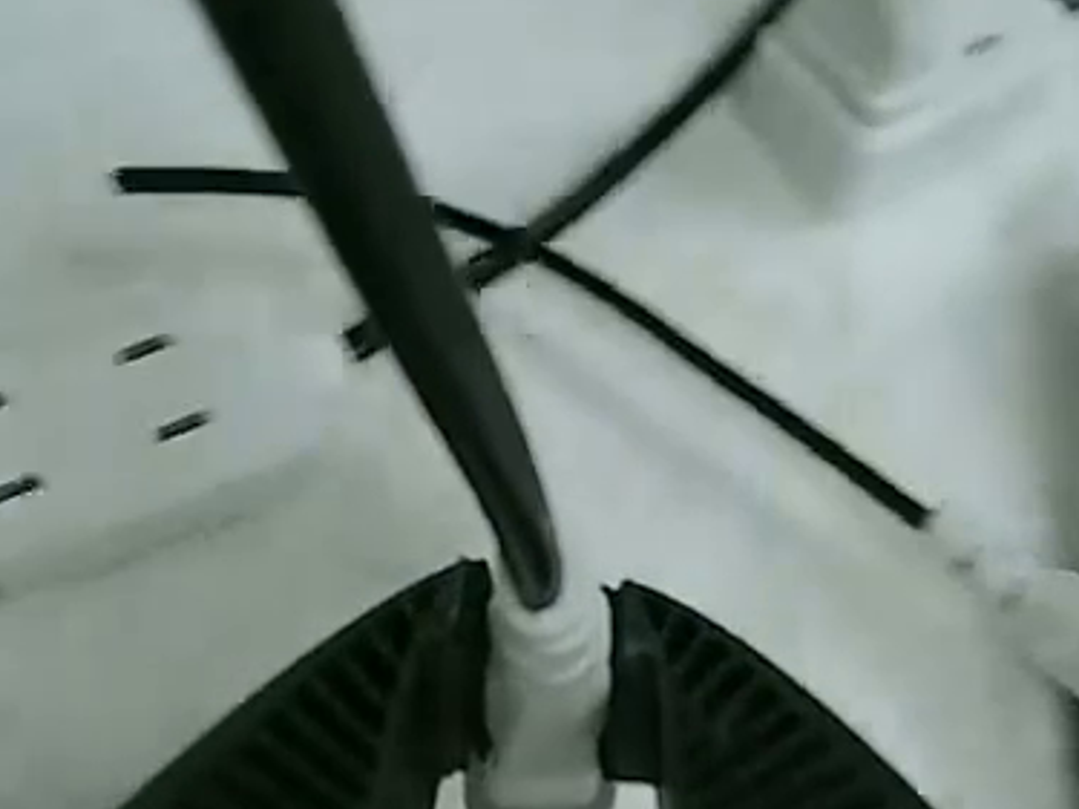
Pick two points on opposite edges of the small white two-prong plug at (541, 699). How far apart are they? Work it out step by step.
Real size ≈ 1.2 cm
Opposite edges: (484, 699), (608, 699)
Size in pixels = 608 - 484 = 124 px
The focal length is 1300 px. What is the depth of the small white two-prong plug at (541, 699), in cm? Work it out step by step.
Depth = focal length · real size / size in pixels = 1300 · 1.2 / 124 = 12.6 cm
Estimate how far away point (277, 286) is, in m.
0.212
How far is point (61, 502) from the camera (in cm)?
18.6
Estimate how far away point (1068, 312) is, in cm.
22.0
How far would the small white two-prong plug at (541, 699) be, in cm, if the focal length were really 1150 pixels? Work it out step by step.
Depth = focal length · real size / size in pixels = 1150 · 1.2 / 124 = 11.1 cm
